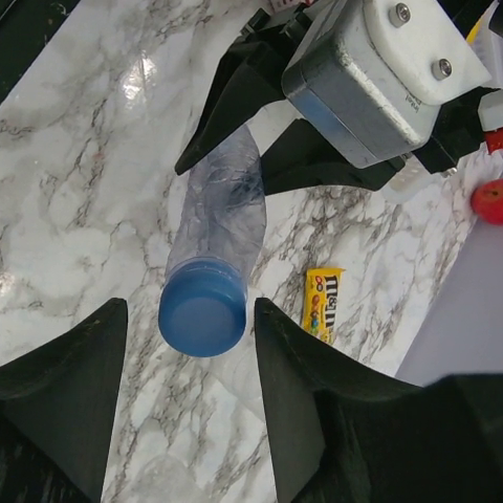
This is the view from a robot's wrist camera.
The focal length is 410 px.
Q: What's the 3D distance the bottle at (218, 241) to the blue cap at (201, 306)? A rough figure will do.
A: Around 2 in.
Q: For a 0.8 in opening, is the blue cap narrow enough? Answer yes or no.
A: No
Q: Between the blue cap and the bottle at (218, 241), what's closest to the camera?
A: The blue cap sits closer.
